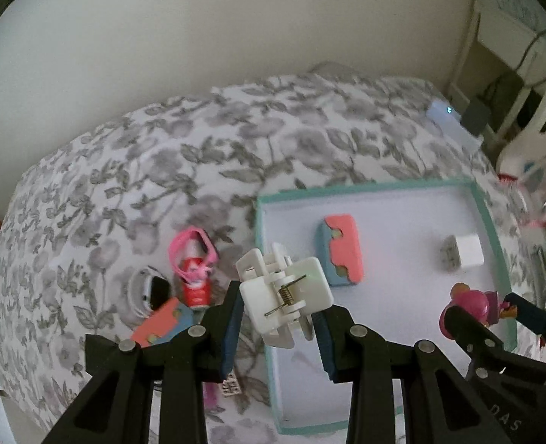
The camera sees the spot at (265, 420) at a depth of 16.6 cm.
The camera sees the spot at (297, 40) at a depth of 35.5 cm.
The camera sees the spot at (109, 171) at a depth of 33.3 cm.
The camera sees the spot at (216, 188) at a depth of 28.6 cm.
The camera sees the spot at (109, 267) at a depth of 25.3 cm.
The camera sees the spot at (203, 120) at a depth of 35.3 cm.
